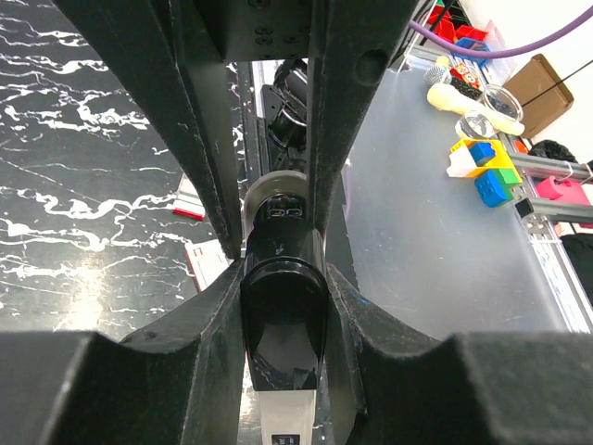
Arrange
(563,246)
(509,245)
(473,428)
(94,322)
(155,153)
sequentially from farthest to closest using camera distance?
1. (563,246)
2. (509,245)
3. (155,153)
4. (94,322)
5. (473,428)

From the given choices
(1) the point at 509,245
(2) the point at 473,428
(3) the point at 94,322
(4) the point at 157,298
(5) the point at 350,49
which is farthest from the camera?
(1) the point at 509,245

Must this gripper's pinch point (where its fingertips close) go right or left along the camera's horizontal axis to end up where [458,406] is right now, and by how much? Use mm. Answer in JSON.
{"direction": "right", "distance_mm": 17}

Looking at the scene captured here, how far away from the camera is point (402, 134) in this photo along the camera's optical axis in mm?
669

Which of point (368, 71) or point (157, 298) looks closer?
point (368, 71)

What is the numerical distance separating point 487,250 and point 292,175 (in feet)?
1.875

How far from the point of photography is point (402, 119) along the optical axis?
69.0 centimetres

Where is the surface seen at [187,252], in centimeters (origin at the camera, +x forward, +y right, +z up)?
(42.1, -11.8, -3.1)

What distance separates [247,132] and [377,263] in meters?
0.272

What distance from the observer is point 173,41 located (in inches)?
3.20

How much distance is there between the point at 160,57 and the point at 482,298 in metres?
0.601

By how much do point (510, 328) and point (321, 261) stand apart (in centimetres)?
56.9

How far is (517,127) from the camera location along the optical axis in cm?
75.0

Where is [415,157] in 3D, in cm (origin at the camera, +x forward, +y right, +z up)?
(65.4, 22.7, 12.3)

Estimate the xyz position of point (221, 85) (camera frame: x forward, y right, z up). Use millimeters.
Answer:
(114, -21, 44)

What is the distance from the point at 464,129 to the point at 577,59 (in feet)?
6.417

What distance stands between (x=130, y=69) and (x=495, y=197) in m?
0.693

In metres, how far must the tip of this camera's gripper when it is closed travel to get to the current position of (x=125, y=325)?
0.290

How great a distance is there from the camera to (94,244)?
396 mm

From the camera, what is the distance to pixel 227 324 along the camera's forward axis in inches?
3.51

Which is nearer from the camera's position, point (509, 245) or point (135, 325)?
point (135, 325)

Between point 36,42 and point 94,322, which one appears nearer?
point 94,322

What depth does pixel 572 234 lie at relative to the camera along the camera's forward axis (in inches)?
31.96

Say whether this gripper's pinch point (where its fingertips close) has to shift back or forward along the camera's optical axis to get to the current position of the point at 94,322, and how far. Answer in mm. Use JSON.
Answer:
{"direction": "forward", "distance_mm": 213}

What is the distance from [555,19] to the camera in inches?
85.08

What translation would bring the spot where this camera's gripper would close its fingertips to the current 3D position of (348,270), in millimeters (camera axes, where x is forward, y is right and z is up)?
(345, 82, -43)

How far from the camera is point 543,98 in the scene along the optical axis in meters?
2.145
